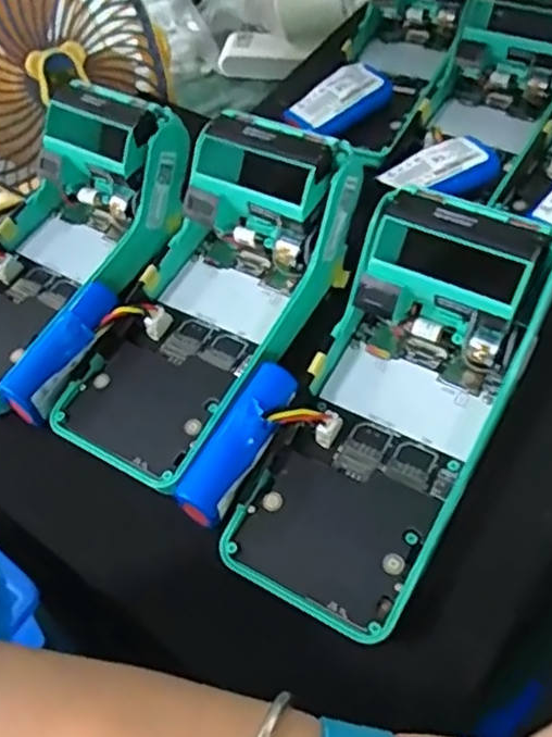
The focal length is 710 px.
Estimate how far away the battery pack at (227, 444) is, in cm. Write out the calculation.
Edges: (290, 373), (189, 516)
True size ≈ 7.1 cm
Size in pixels = sqrt((290 - 189)^2 + (516 - 373)^2) = 175 px
Depth = focal length * true size / size in pixels = 710 * 7.1 / 175 = 28.8 cm
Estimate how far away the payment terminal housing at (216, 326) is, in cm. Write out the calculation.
Edges: (311, 133), (127, 475)
True size ≈ 18.1 cm
Size in pixels = sqrt((311 - 127)^2 + (475 - 133)^2) = 388 px
Depth = focal length * true size / size in pixels = 710 * 18.1 / 388 = 33.1 cm
